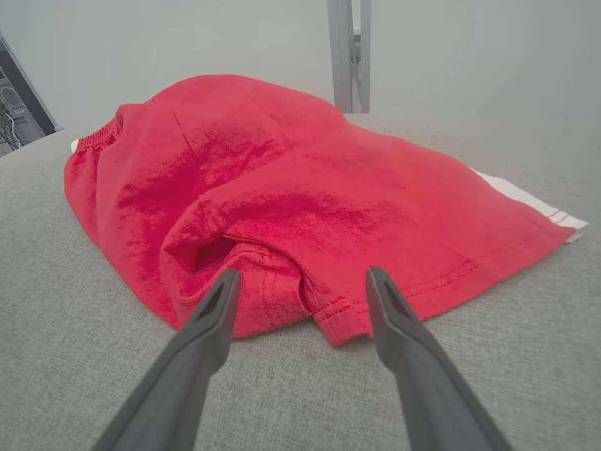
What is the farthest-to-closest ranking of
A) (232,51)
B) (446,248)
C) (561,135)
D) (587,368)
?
(232,51) → (561,135) → (446,248) → (587,368)

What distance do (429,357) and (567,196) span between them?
20.8 cm

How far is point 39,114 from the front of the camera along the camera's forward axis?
134.7cm

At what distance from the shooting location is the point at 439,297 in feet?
0.48

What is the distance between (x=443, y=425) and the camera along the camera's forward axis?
5.7 centimetres

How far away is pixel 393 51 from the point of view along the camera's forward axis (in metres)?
0.56

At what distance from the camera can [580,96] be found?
50.0cm

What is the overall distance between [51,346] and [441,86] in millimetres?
654

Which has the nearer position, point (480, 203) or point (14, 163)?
point (480, 203)

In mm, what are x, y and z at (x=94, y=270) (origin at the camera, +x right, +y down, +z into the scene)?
(-135, 30, 199)

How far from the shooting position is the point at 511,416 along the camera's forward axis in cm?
11.1

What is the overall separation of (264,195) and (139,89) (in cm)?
81.6

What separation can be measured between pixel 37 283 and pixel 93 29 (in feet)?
2.61

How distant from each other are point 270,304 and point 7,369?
0.500ft

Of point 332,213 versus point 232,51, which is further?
point 232,51

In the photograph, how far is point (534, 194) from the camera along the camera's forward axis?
20.8 centimetres

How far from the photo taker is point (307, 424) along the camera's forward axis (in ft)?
0.39

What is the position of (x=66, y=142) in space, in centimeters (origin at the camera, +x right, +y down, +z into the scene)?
(-34.0, -12.0, 43.9)

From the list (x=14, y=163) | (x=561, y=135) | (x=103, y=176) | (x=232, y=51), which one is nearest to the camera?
(x=103, y=176)

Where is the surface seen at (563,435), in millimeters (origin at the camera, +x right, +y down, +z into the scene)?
(93, 74, 104)

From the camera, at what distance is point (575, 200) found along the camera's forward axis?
20.0 cm

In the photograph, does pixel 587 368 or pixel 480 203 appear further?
pixel 480 203

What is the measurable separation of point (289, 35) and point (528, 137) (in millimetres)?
486
